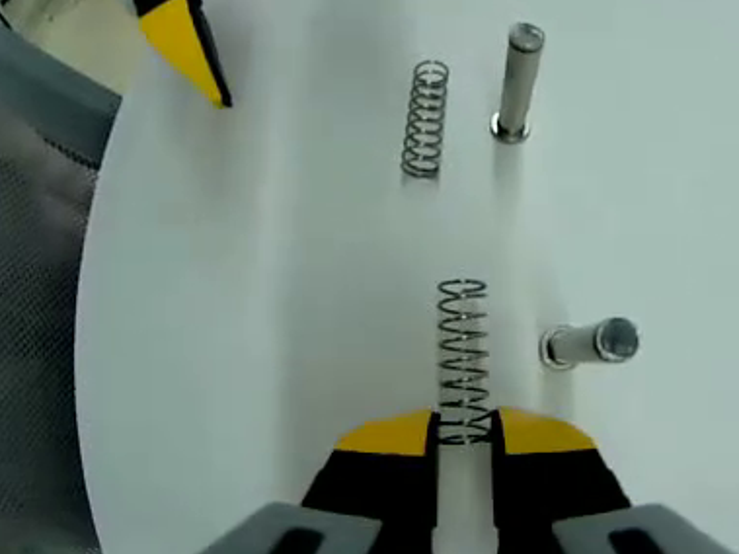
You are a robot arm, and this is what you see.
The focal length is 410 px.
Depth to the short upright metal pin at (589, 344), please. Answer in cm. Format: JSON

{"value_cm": 9.0}

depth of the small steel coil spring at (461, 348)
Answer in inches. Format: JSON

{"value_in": 5.8}

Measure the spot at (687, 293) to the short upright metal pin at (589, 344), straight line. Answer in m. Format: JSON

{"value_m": 0.084}

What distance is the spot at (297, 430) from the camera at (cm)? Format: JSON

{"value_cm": 15.3}

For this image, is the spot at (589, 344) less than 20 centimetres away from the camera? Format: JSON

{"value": true}

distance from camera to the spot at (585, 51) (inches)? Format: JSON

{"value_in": 6.3}

